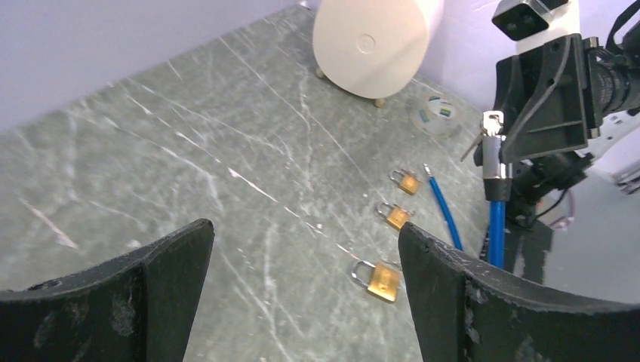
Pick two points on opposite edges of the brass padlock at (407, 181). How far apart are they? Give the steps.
Real size ≈ 5.6 cm
Endpoints: (392, 171), (417, 188)
Size in the image = √((417 - 392)² + (188 - 171)²) = 30 px
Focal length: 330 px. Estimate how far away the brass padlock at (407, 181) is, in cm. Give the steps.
Depth = focal length · real size / size in the image = 330 · 5.6 / 30 = 61.6 cm
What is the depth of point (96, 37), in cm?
51.7
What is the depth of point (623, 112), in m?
0.52
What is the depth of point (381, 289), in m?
0.46
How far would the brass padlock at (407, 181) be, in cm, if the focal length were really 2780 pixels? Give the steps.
Depth = focal length · real size / size in the image = 2780 · 5.6 / 30 = 518.9 cm
